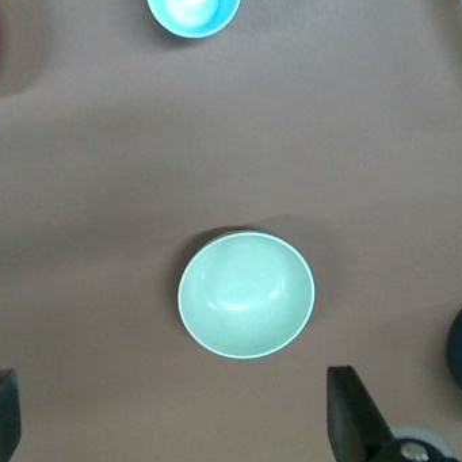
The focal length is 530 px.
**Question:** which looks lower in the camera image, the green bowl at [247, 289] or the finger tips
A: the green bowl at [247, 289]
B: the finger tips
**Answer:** B

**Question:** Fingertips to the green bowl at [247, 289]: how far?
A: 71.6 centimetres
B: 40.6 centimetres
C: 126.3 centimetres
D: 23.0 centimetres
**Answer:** B

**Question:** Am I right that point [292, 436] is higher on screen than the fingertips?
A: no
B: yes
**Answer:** A

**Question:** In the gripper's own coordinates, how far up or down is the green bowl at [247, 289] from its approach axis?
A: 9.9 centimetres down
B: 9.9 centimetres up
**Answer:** A

